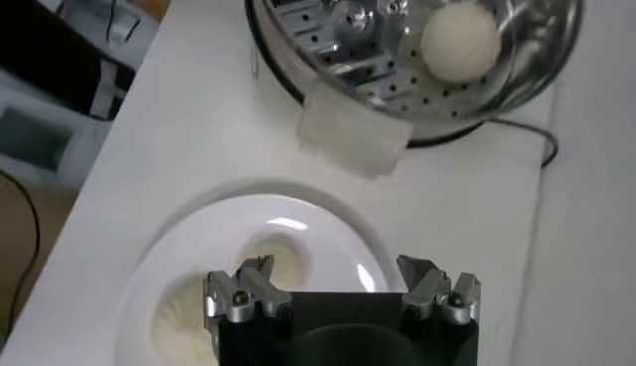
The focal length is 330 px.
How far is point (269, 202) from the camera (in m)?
0.403
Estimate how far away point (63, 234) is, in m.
0.373
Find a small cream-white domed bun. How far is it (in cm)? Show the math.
Pixel: (460, 44)
Edges: (420, 42), (500, 42)
Apparent size = 500 − 420 = 80 px
Actual size ≈ 7.2 cm
Distance = focal length × actual size / apparent size = 330 × 7.2 / 80 = 29.7 cm
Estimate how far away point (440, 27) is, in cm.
30.5
